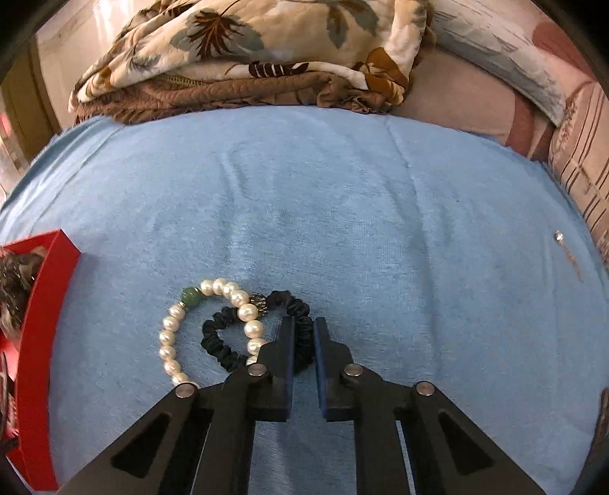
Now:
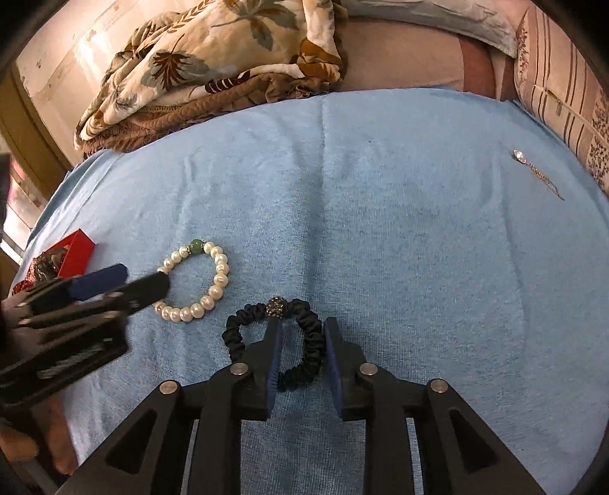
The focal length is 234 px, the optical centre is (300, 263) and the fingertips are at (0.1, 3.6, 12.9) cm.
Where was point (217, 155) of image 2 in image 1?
[274, 163]
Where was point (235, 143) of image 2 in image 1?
[298, 151]
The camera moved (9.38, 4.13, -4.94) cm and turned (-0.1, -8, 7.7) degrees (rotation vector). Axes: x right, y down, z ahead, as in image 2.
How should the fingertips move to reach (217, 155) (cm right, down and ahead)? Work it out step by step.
Match in image 1: (274, 163)
Lens distortion: too large to triangulate
Depth by eye ≈ 25.1 cm
Right of the camera ≈ -10.2 cm
Down from the camera ≈ -13.1 cm
From the fingertips = (right, down, depth) - fingertips = (-10.2, -13.1, 25.1) - (0.1, 3.6, 12.9) = (-10.3, -16.7, 12.2) cm
If I closed now, would that point be between the fingertips? no
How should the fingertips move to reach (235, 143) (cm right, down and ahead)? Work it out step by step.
Match in image 1: (298, 151)
Lens distortion: too large to triangulate
Depth by eye ≈ 25.8 cm
Right of the camera ≈ -8.1 cm
Down from the camera ≈ -15.0 cm
From the fingertips = (right, down, depth) - fingertips = (-8.1, -15.0, 25.8) - (0.1, 3.6, 12.9) = (-8.2, -18.6, 12.9) cm
If I closed now, would that point be between the fingertips? no
